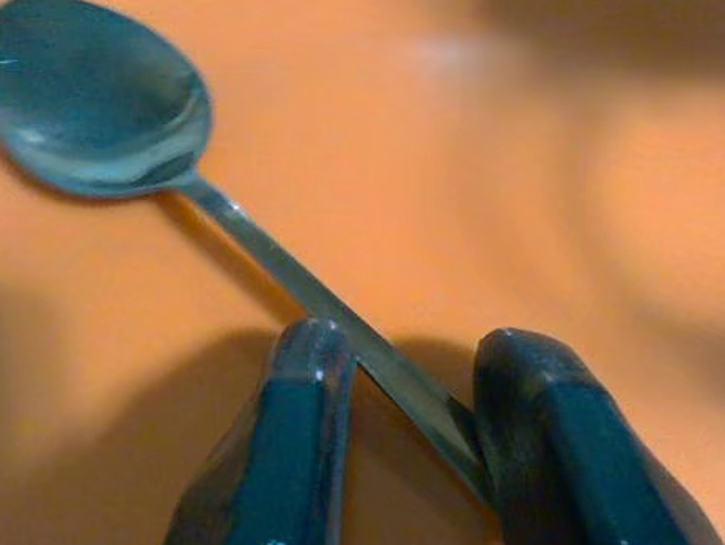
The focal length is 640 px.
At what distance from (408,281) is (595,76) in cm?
6.6

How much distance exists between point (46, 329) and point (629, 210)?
0.110m

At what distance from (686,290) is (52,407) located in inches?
4.42

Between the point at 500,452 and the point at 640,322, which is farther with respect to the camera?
the point at 640,322

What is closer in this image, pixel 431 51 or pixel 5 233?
pixel 5 233

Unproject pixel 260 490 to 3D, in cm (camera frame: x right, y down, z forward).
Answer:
(-1.0, 2.1, 6.1)

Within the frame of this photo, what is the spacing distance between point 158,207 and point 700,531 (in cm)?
10.0

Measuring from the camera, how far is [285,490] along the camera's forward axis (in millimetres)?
60

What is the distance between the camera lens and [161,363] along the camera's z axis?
0.344 feet

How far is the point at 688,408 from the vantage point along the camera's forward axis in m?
0.109

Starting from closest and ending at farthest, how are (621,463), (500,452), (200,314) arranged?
(621,463)
(500,452)
(200,314)

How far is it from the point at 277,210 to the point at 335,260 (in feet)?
0.051

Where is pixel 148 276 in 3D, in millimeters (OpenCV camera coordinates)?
(-38, 1, 113)

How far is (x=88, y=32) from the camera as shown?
5.00 inches

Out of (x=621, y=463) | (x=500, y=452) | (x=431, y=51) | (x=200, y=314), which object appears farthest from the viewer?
(x=431, y=51)

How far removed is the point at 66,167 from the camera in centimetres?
11.8

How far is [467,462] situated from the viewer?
95 millimetres

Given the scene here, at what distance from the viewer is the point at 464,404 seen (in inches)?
4.09

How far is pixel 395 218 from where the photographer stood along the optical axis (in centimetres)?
12.3

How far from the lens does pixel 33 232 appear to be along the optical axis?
0.114 metres

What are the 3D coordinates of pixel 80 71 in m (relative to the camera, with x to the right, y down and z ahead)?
(-0.054, -0.039, 0.124)

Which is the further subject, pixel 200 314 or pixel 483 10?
pixel 483 10
